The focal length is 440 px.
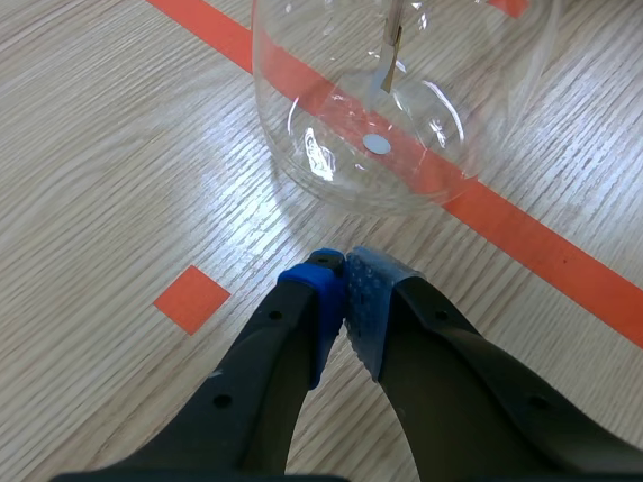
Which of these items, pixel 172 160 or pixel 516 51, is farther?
pixel 516 51

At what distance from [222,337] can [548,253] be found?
12.2 centimetres

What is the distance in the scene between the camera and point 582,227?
0.556 ft

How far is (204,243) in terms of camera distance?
0.546 ft

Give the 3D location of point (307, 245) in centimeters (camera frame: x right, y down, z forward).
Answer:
(-0.5, 0.2, 16.6)

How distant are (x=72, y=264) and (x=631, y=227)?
8.34 inches

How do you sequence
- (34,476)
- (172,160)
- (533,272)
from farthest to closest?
(172,160) > (533,272) > (34,476)

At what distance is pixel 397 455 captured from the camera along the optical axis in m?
0.134

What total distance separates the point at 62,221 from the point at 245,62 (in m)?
0.108

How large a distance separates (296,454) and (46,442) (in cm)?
7.9

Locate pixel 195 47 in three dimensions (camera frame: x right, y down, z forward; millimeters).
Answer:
(-61, -93, 213)

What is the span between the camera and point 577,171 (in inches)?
7.12

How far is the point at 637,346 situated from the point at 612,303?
0.016 m

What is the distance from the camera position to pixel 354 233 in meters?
0.168

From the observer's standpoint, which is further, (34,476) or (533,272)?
(533,272)

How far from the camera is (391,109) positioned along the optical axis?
19.5 cm

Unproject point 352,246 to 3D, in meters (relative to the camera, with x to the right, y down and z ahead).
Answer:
(0.011, 0.002, 0.165)

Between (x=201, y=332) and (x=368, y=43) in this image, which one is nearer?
(x=201, y=332)

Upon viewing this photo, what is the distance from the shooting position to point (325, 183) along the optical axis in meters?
0.178

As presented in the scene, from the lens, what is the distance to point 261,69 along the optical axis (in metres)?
0.206

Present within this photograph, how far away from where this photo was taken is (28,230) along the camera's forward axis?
16.8 centimetres

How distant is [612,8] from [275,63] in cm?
17.0

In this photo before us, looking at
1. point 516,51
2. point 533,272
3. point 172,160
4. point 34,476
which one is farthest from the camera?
point 516,51
